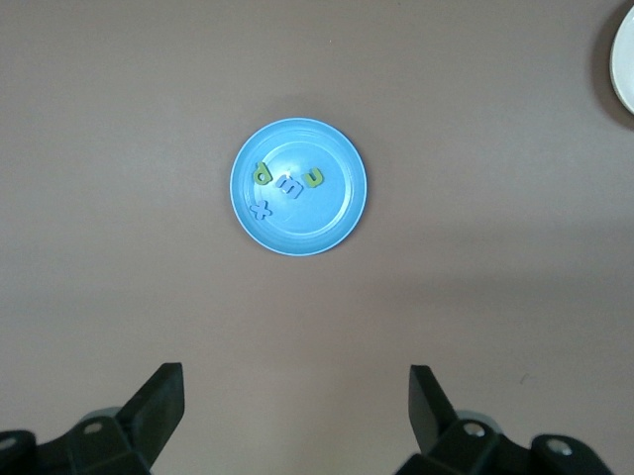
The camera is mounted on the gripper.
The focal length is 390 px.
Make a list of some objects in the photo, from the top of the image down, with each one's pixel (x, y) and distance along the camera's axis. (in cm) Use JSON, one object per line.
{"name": "green letter", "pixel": [262, 175], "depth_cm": 57.7}
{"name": "green letter", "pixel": [315, 177], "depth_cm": 57.3}
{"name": "blue plate", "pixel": [298, 185], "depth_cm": 57.6}
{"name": "blue letter", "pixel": [292, 188], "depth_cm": 57.8}
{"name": "blue letter", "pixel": [261, 210], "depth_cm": 58.2}

